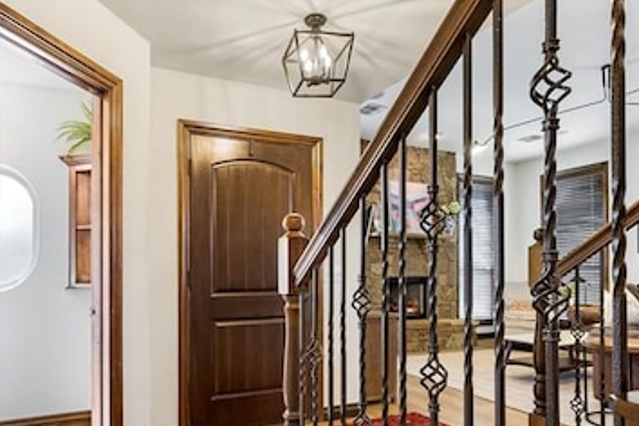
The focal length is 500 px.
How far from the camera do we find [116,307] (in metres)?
2.26

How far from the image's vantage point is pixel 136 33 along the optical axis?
263 cm

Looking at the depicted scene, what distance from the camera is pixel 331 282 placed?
1.58m

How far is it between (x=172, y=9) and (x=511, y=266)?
6711 millimetres

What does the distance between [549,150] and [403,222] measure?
413 mm

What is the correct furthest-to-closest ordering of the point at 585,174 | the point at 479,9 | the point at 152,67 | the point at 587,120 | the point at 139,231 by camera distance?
1. the point at 585,174
2. the point at 587,120
3. the point at 152,67
4. the point at 139,231
5. the point at 479,9

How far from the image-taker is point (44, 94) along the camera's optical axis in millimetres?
3346

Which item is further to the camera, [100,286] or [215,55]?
[215,55]

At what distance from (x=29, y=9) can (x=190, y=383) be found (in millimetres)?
2118

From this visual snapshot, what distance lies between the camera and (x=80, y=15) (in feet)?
7.28

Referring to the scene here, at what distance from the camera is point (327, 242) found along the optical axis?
1413 mm

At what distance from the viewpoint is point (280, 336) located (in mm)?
3317

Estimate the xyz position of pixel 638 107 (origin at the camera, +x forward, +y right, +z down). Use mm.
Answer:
(5494, 3130, -1004)

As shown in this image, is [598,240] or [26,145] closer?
[598,240]

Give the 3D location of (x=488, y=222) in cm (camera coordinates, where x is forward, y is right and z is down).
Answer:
(767, 243, 19)

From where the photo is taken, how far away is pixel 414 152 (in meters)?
7.10

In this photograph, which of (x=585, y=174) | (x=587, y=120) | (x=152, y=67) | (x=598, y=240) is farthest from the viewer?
(x=585, y=174)

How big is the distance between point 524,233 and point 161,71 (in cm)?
633

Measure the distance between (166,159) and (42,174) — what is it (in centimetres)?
98

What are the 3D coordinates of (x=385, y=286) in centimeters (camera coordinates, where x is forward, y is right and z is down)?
(132, 17, 20)

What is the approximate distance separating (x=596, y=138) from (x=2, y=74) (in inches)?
253

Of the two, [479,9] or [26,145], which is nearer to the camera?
[479,9]

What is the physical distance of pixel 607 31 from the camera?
3.58m
